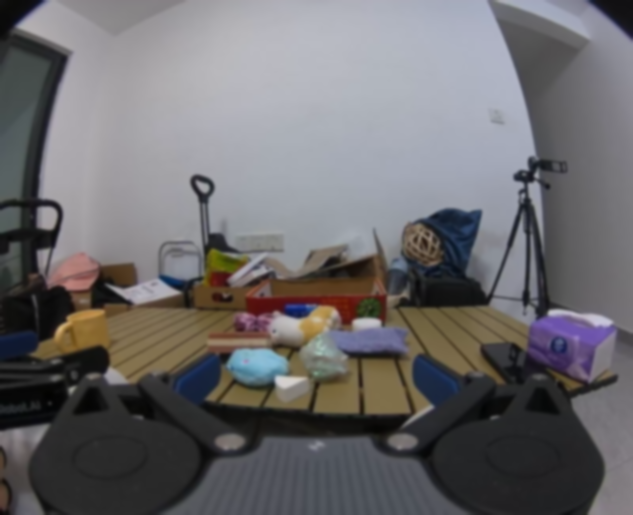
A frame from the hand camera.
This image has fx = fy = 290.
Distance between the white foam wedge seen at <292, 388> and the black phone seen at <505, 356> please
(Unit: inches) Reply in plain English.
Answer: ~12.6 inches
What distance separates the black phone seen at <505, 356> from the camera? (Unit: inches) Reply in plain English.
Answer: 14.9 inches from the camera.
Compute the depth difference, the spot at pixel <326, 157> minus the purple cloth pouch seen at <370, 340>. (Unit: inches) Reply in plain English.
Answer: The spot at pixel <326, 157> is 34.2 inches farther back.
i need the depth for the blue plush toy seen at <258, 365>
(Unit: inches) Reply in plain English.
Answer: Roughly 14.5 inches.
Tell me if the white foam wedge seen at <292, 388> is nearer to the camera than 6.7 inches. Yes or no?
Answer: No.
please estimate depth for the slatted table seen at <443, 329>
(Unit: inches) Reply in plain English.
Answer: About 23.2 inches.
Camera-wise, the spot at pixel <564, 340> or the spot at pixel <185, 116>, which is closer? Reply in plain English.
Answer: The spot at pixel <564, 340>, it seems.
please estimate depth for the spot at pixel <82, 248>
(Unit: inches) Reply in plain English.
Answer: 63.1 inches, roughly.
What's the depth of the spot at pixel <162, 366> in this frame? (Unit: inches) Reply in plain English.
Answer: Maybe 16.9 inches.
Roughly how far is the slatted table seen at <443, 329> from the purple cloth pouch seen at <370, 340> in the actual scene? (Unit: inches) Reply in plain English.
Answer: The distance is about 8.8 inches.
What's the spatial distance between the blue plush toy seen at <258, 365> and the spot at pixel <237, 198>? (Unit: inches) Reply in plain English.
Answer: It comes to 48.5 inches.
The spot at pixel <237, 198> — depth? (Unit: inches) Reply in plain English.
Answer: It's 55.9 inches away.
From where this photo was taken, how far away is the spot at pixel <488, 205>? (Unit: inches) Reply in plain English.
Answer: I'd say 48.9 inches.
